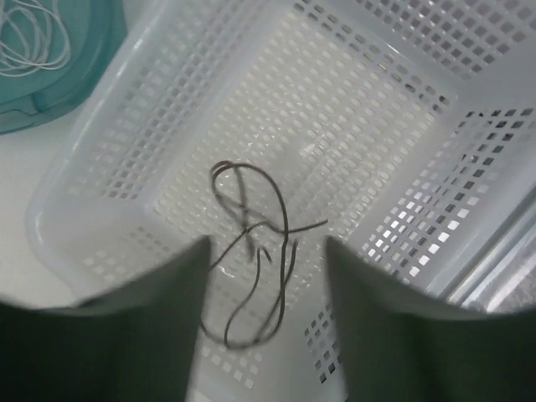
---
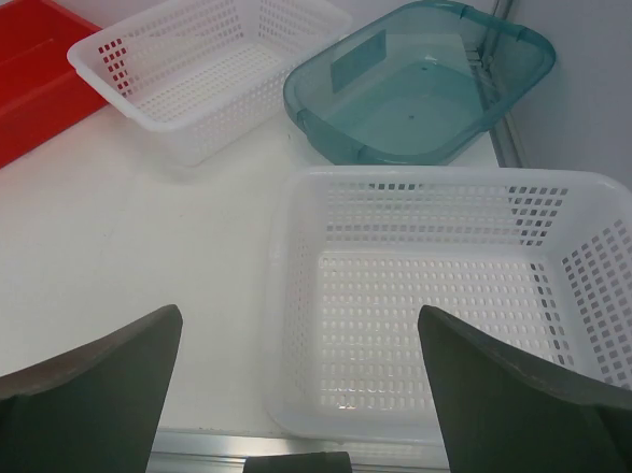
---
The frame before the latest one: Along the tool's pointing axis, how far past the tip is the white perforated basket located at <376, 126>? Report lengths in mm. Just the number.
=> 167
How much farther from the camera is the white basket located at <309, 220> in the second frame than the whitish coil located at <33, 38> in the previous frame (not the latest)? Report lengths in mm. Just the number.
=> 138
